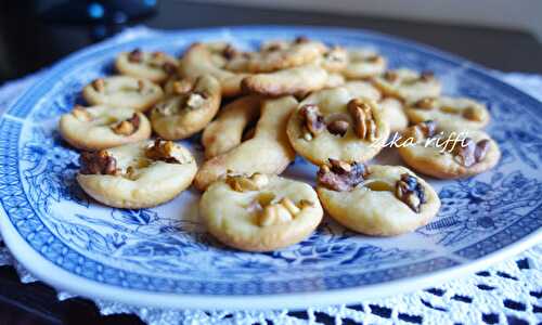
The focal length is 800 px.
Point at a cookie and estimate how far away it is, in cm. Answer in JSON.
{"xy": [376, 197], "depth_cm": 30.2}
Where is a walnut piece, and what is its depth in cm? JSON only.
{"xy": [342, 174], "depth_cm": 31.1}
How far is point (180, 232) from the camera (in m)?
0.299
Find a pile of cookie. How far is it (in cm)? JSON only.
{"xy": [271, 138], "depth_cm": 33.4}
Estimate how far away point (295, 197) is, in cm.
29.9
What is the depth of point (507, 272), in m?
0.292
